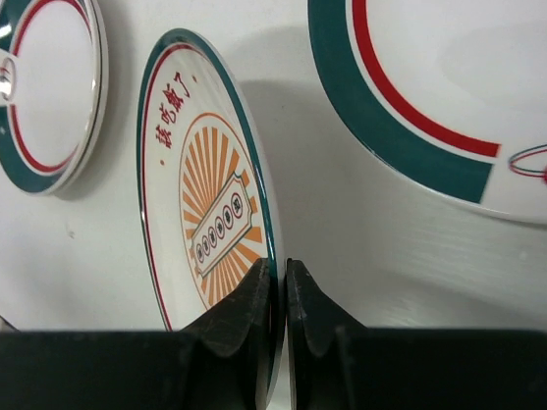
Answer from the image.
- Give a pixel on a sunburst plate, and its distance along the optical axis in cm.
- (208, 196), 20.8 cm
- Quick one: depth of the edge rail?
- Not in frame.
